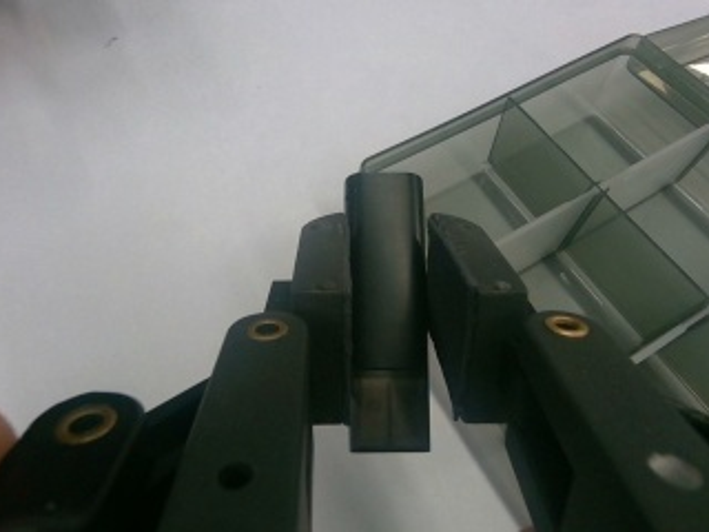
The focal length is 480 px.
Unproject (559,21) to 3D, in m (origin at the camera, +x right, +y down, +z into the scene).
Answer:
(0.107, -0.128, 0.250)

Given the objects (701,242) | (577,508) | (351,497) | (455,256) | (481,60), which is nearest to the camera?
(577,508)

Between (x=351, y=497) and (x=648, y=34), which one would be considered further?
(x=648, y=34)

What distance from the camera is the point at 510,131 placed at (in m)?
0.183

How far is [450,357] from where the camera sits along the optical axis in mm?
86

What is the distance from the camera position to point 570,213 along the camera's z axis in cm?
16.0

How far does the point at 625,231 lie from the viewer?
0.511ft

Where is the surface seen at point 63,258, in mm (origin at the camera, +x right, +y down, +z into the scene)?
(-121, -3, 198)

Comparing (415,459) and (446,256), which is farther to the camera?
(415,459)

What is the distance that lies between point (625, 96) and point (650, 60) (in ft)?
0.078

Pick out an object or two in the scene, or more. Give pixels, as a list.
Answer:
- clear compartment box (661, 222)

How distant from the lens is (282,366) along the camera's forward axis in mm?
67

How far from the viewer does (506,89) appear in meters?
0.229

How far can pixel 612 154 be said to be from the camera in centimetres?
21.0

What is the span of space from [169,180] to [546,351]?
189 millimetres

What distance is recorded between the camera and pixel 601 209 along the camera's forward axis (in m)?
0.160

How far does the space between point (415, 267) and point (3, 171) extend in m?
0.216

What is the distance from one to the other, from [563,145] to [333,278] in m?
0.172
